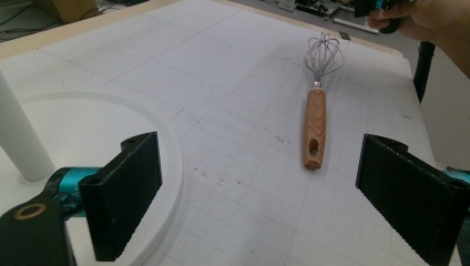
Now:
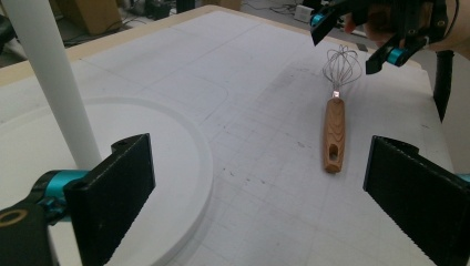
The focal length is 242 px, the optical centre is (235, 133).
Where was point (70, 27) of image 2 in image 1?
[41, 15]
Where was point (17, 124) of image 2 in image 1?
out of view
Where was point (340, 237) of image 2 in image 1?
[320, 240]
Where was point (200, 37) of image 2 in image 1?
[175, 24]
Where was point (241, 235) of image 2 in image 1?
[212, 243]
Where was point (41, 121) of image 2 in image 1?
out of view
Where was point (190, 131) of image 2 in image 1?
[158, 128]
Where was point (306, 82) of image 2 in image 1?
[287, 72]
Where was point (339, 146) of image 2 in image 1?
[320, 141]
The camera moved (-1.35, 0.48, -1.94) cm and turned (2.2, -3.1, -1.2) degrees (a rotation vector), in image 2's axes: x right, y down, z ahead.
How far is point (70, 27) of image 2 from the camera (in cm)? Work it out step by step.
Match in image 1: (41, 15)
Lens distortion: small
Corrected for the turn = (41, 15) rotated by (-2.2, 3.1, 1.2) degrees = (67, 27)
Shift in x = 67 - 70 = -3 px, too small to triangulate
Depth ≈ 203.1 cm
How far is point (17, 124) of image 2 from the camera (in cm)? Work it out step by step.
Match in image 1: out of view, so can't triangulate
Depth ≈ 22.6 cm
